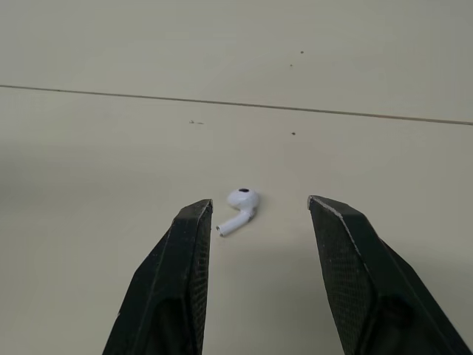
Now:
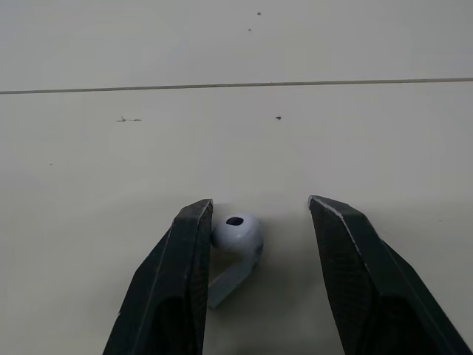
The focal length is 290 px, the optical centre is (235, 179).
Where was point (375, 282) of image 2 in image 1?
on the gripper
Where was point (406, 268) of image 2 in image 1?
on the gripper
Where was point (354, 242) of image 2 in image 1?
on the gripper
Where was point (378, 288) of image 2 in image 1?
on the gripper
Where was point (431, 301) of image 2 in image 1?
on the gripper
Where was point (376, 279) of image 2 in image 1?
on the gripper
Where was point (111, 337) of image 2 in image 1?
on the gripper
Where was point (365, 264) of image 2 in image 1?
on the gripper
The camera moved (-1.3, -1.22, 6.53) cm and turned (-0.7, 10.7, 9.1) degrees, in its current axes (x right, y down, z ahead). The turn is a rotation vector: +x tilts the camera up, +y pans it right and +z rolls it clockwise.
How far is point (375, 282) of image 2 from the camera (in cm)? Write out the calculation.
Same point in image 1: it moves with the camera, so can't triangulate
Depth by eye ≈ 6.0 cm
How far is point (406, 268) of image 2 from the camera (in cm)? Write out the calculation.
Same point in image 1: it moves with the camera, so can't triangulate
Depth by eye ≈ 6.2 cm
